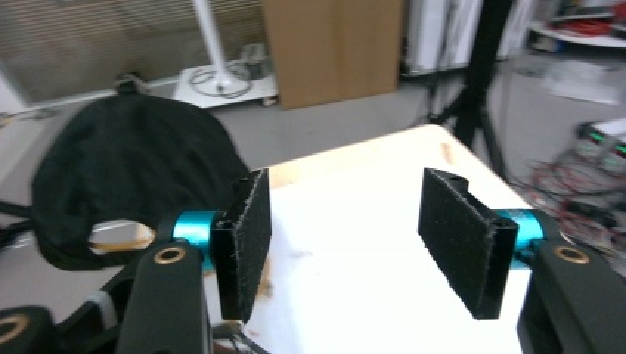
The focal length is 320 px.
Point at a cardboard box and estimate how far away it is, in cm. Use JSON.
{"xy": [332, 44], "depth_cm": 188.0}
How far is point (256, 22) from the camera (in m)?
2.226
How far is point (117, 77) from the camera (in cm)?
241.6
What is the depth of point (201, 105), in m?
2.041
